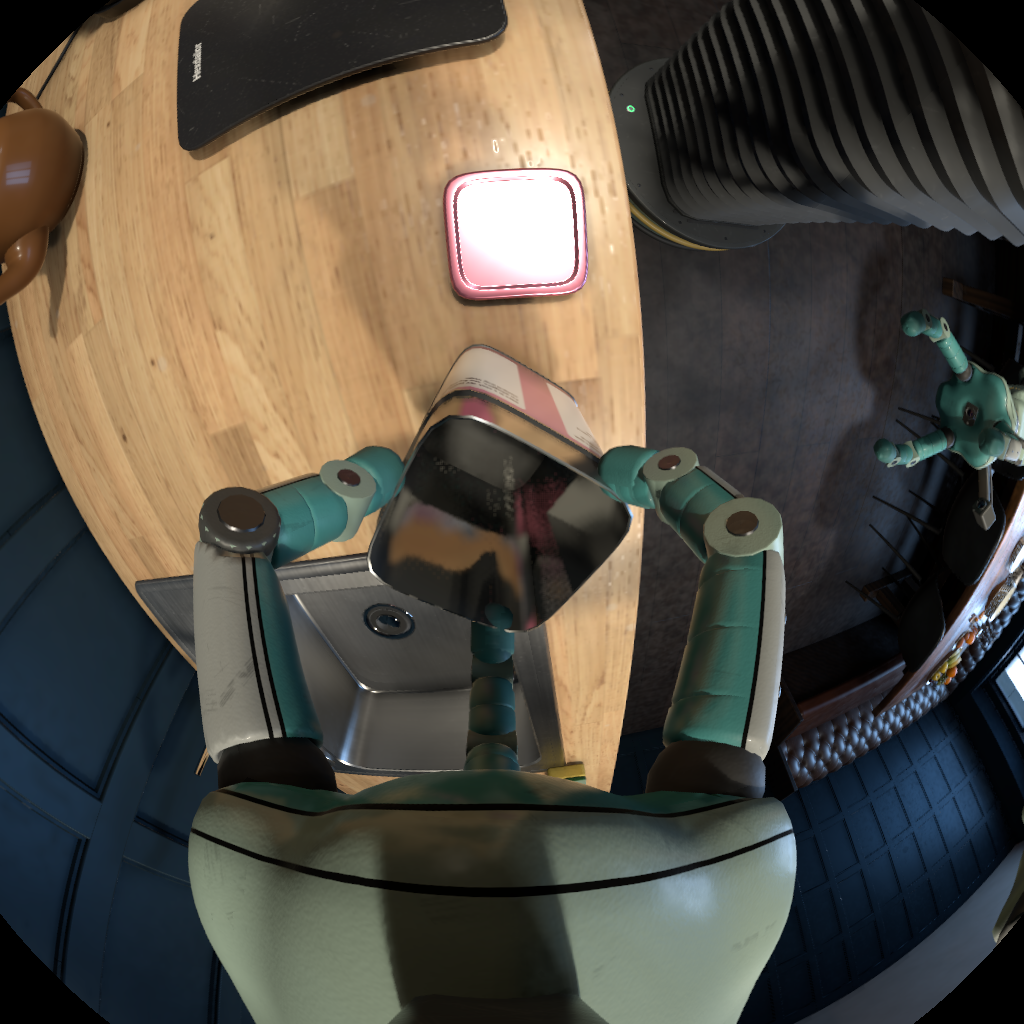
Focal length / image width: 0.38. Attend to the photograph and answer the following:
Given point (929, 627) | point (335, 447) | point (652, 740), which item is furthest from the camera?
point (652, 740)

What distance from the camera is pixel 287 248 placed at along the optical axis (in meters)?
0.18

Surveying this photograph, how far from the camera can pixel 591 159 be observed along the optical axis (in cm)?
15.9

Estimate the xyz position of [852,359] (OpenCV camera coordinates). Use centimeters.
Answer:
(133.7, -59.9, 104.6)

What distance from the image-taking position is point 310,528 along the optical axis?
80 mm

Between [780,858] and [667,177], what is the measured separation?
3.264ft

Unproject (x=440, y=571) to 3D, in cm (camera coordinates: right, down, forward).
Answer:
(-2.9, 2.4, 15.8)

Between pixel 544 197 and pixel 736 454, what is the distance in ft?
4.53

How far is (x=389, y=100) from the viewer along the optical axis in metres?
0.13

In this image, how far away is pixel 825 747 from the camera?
67.26 inches

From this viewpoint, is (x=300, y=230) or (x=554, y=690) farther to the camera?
(x=554, y=690)

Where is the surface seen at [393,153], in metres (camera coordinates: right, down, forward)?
(-0.068, -0.207, 0.152)

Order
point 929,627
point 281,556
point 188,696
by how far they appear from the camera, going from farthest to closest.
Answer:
1. point 929,627
2. point 188,696
3. point 281,556

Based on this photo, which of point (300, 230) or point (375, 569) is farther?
point (300, 230)

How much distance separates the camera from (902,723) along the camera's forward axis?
1.61 meters

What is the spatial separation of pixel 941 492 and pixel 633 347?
2.93 m

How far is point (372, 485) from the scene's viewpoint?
0.10 meters

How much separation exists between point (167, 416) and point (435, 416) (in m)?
0.29

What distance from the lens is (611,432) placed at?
0.845 feet

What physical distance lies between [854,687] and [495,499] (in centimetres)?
284.4

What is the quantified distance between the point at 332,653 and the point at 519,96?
790 mm

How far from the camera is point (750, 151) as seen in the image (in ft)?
1.07

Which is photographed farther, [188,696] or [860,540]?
[860,540]
